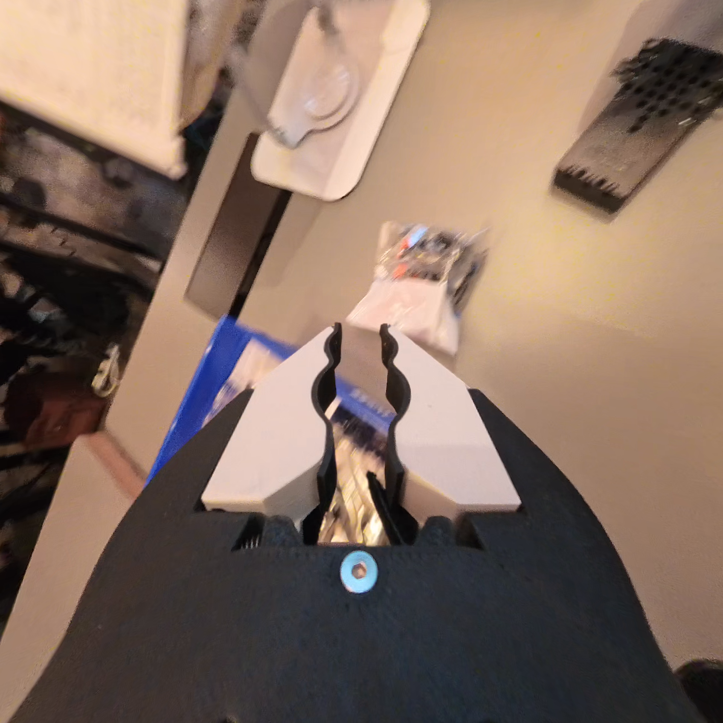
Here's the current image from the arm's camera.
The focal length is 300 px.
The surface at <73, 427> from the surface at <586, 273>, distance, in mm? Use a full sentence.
The surface at <73, 427> and the surface at <586, 273> sit about 2301 mm from each other.
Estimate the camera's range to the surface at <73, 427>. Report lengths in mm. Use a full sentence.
The camera sees the surface at <73, 427> at a depth of 1662 mm.
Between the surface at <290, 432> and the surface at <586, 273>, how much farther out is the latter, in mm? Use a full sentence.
Along the optical axis, the surface at <586, 273> is offset behind the surface at <290, 432> by 173 mm.
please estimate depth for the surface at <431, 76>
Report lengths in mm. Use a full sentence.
The surface at <431, 76> appears at a camera distance of 315 mm.
